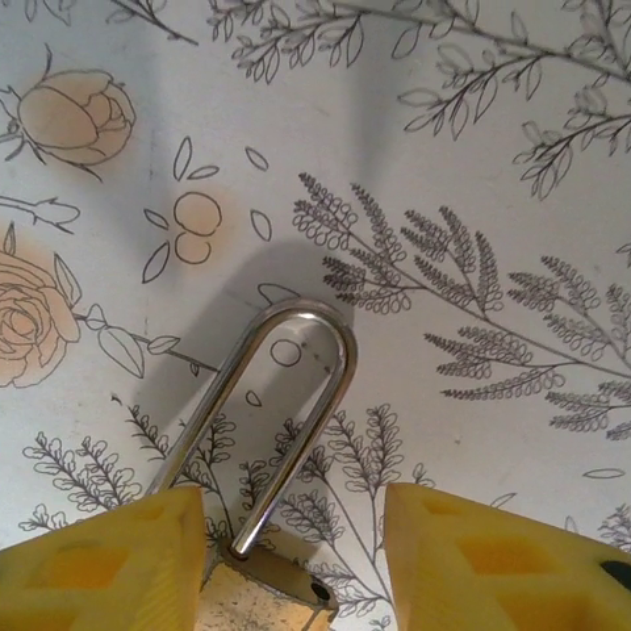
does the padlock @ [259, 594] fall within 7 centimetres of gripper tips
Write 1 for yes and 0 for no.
1

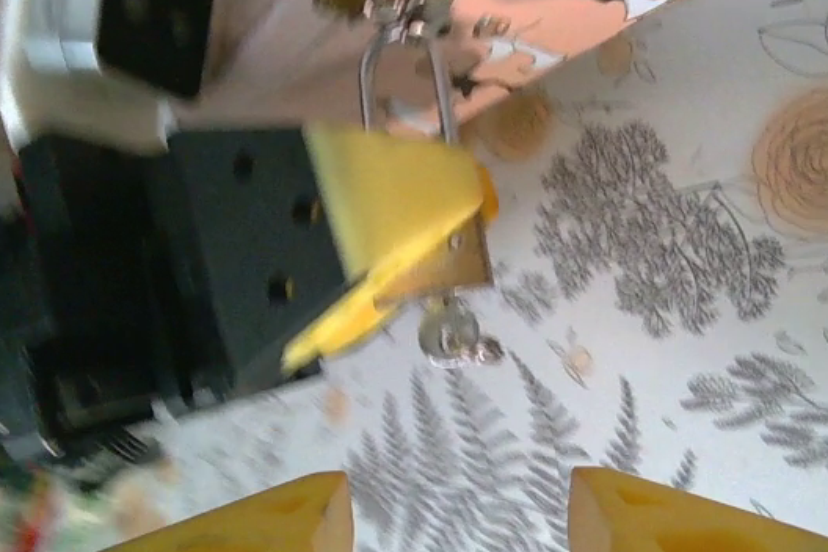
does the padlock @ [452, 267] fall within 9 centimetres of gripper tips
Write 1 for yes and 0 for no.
1

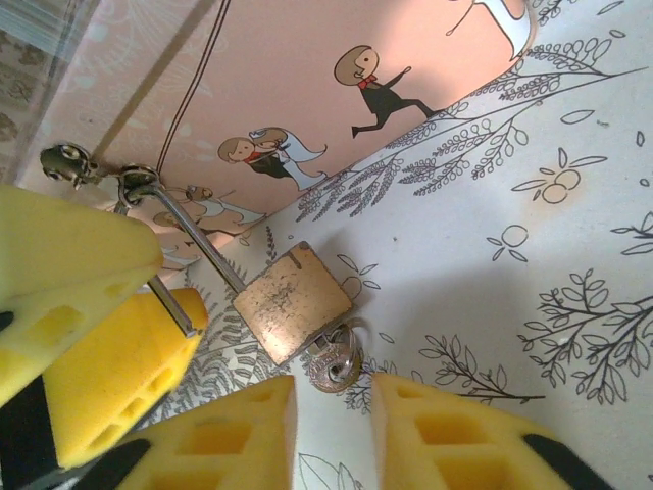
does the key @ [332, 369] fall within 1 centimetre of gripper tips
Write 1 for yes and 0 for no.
0

